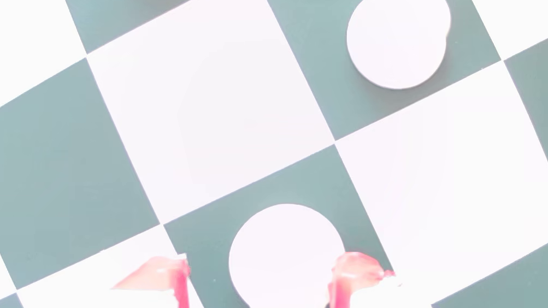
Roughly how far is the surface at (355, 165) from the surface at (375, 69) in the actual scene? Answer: 0.019 meters
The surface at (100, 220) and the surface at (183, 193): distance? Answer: 0.018 meters
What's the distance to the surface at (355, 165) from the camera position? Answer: 0.129 meters
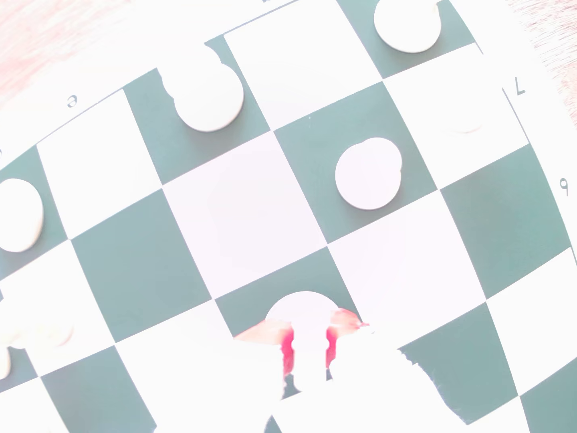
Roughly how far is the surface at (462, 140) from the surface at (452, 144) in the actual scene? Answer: 0.004 meters
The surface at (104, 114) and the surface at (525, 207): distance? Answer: 0.139 meters
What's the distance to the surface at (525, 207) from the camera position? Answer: 0.140 meters
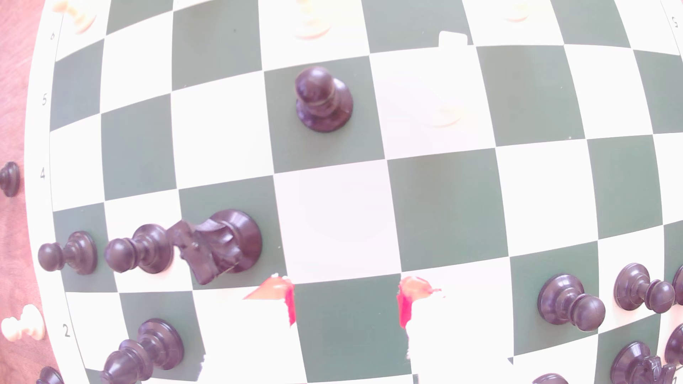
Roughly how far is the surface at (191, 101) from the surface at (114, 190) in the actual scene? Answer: 0.048 meters
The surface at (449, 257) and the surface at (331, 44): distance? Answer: 0.083 meters
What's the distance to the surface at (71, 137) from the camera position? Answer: 0.149 meters
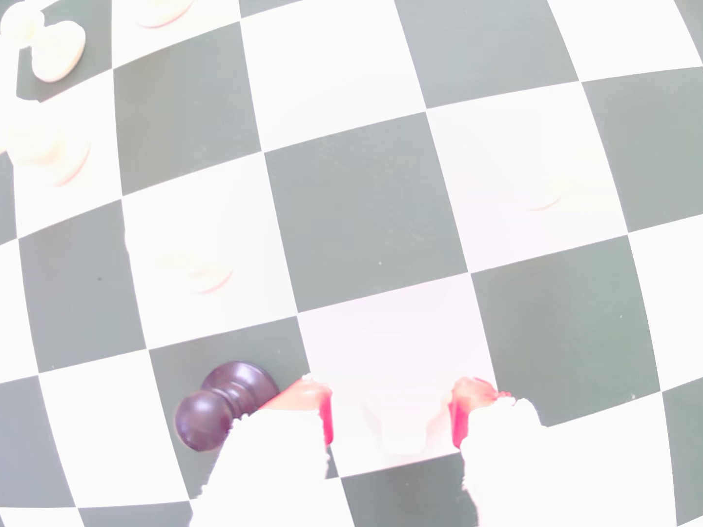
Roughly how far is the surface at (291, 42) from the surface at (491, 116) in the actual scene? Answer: 0.050 meters
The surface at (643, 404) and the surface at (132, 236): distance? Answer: 0.124 meters
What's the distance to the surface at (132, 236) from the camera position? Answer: 0.134 meters
